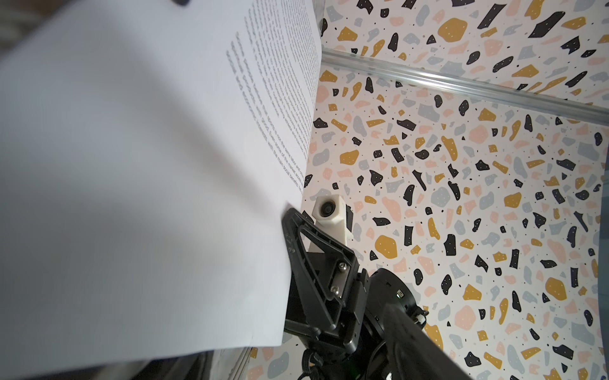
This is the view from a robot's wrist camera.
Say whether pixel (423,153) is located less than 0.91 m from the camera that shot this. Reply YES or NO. YES
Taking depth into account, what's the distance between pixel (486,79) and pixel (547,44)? 0.120 m
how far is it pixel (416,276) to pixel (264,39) 0.616 m
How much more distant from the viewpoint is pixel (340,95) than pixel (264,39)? 0.515 m
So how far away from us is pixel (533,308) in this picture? 0.581 m
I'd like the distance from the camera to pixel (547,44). 0.511 m
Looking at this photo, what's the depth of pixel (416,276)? 0.563 m
